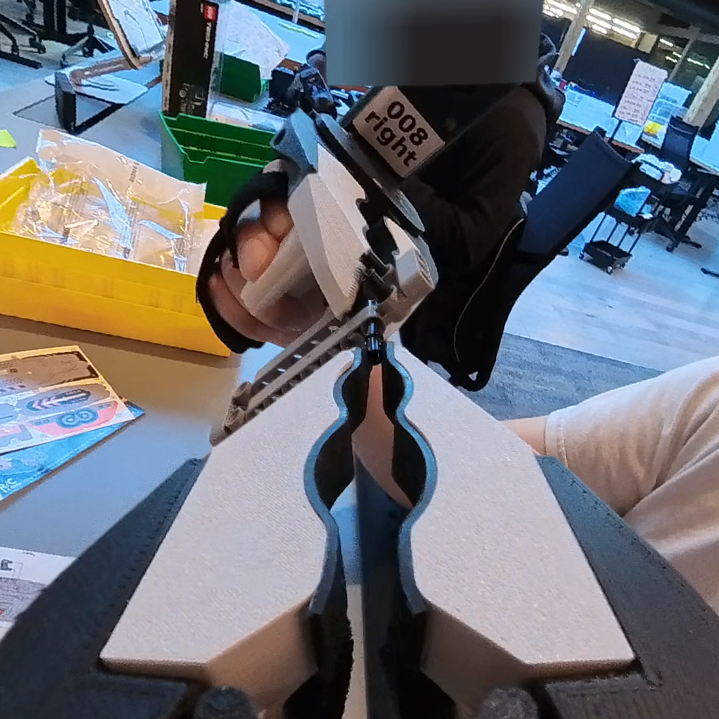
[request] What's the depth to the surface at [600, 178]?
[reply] roughly 126.2 cm
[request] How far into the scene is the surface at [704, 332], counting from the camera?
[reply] roughly 365.0 cm
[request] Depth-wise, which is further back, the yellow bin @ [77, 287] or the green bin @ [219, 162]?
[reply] the green bin
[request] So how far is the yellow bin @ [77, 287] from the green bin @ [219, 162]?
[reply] roughly 35.6 cm
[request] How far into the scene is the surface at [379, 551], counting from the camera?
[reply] roughly 46.8 cm
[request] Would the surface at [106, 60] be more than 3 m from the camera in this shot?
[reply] no
